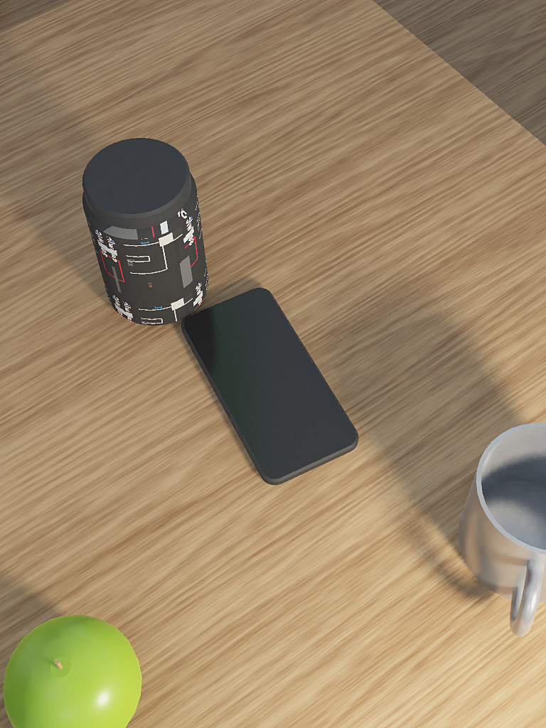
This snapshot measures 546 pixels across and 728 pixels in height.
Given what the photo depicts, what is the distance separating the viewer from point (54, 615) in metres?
0.654

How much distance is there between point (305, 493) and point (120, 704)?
196 millimetres

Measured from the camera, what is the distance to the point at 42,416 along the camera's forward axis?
73.4 cm

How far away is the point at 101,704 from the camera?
22.11 inches

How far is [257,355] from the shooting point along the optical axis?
29.44 inches

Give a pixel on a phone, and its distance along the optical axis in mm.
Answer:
(269,386), 733 mm

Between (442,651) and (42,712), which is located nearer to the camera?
(42,712)

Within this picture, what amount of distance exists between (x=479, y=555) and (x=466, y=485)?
0.230ft

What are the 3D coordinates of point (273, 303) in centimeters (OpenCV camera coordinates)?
(0.0, -4.7, 77.3)

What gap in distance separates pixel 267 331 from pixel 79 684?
302mm

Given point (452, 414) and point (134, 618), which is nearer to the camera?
point (134, 618)

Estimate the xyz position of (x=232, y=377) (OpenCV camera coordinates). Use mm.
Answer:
(-30, 10, 738)

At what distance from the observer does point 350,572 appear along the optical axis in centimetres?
66.5

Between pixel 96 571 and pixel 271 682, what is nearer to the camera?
pixel 271 682

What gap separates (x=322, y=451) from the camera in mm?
704

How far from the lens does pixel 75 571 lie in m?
0.670

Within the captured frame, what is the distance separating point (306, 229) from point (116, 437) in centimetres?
23.6

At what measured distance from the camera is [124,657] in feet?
1.909
